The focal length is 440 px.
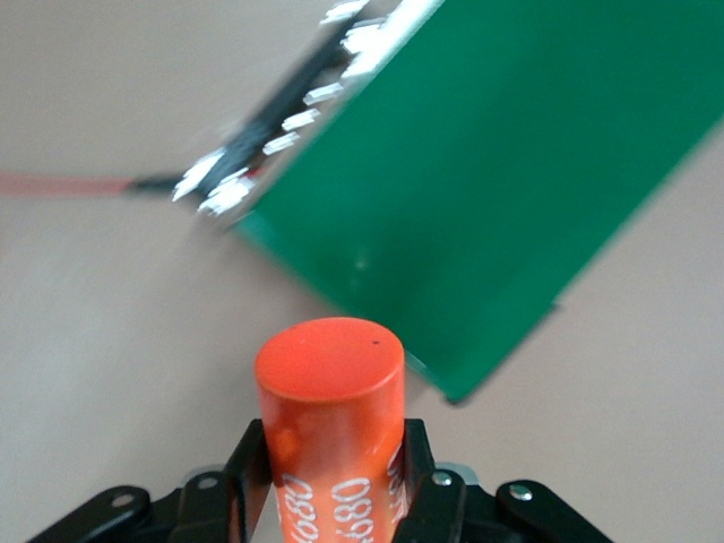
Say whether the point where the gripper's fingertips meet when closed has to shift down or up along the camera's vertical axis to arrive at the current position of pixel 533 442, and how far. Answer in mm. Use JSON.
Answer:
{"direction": "down", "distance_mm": 68}

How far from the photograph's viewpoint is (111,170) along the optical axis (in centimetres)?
24.4

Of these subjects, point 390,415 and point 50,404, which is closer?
point 390,415

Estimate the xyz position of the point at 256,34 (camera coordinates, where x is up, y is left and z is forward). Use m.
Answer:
(0.133, 0.060, 0.239)

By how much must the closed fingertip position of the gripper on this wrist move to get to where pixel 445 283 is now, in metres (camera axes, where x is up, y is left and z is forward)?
(0.059, -0.050, 0.055)

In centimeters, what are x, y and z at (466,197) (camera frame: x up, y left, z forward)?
(3.8, -4.8, 20.8)

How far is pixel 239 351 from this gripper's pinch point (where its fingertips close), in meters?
0.139

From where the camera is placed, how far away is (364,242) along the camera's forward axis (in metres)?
0.208

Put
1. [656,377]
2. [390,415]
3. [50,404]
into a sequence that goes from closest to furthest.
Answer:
[390,415]
[50,404]
[656,377]

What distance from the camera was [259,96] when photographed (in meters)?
0.247

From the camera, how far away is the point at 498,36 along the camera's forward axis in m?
0.191

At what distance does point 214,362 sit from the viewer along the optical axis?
0.927 ft

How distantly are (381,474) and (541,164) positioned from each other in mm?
159

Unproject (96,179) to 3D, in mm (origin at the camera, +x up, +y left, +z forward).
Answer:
(55, 151, 244)

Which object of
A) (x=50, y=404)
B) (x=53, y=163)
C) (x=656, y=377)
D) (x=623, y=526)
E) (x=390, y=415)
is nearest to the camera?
(x=390, y=415)

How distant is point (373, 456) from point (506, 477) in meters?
0.270

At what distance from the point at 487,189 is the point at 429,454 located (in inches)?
5.04

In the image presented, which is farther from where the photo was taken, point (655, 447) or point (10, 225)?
point (655, 447)

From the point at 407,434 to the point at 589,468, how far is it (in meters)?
0.295

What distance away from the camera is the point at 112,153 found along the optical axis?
242 mm

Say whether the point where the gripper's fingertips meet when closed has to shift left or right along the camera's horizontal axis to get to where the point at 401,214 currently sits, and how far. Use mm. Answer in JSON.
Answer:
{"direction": "right", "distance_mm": 27}

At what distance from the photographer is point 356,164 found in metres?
0.197

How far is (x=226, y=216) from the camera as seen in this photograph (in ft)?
0.651

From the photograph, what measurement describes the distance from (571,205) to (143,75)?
9.26 inches

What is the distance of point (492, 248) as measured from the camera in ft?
0.712

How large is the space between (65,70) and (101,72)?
1.8cm
